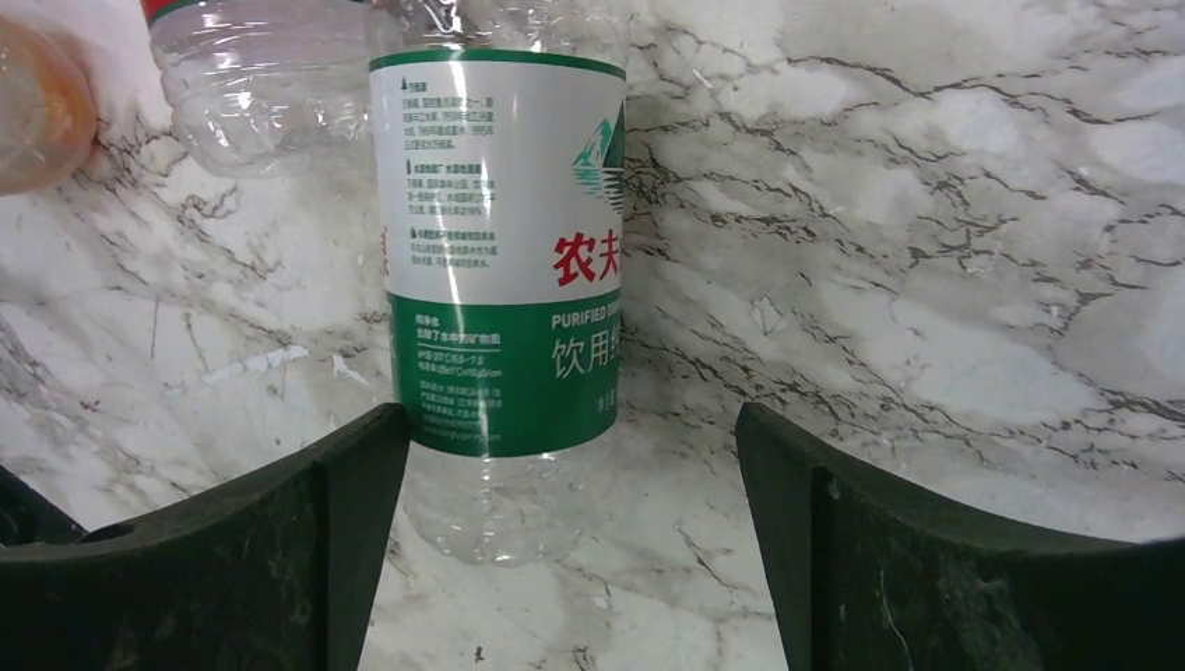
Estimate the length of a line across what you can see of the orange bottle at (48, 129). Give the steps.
Real size ≈ 5.2 cm
Edge pixels: (48, 39), (48, 185)
Apparent size = 185 − 39 = 146 px
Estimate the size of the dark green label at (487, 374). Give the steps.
Real size ≈ 5.5 cm
Edge pixels: (396, 377), (617, 372)
Apparent size = √((617 − 396)² + (377 − 372)²) = 221 px
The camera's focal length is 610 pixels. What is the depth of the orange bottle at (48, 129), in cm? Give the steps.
Depth = focal length × real size ÷ apparent size = 610 × 5.2 ÷ 146 = 21.7 cm
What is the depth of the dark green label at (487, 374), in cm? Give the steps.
Depth = focal length × real size ÷ apparent size = 610 × 5.5 ÷ 221 = 15.2 cm
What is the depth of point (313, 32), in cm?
14.6
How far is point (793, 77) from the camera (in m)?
0.162
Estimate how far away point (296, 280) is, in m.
0.230
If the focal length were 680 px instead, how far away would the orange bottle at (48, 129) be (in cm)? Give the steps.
Depth = focal length × real size ÷ apparent size = 680 × 5.2 ÷ 146 = 24.2 cm
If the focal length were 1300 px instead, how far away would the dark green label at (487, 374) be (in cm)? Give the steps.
Depth = focal length × real size ÷ apparent size = 1300 × 5.5 ÷ 221 = 32.4 cm
